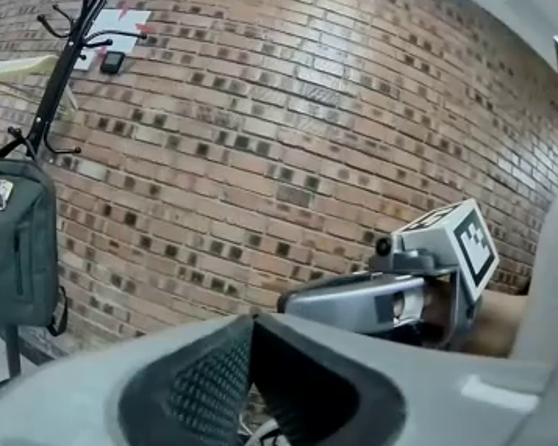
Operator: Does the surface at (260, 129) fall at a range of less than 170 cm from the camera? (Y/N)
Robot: Y
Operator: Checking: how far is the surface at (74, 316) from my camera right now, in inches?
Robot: 28.7 in
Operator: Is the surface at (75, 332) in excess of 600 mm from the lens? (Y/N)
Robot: Y
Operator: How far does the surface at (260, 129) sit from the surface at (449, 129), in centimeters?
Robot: 76.2 cm
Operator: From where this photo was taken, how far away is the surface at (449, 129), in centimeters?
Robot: 81.4 cm
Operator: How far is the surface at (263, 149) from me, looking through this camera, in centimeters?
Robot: 75.2 cm
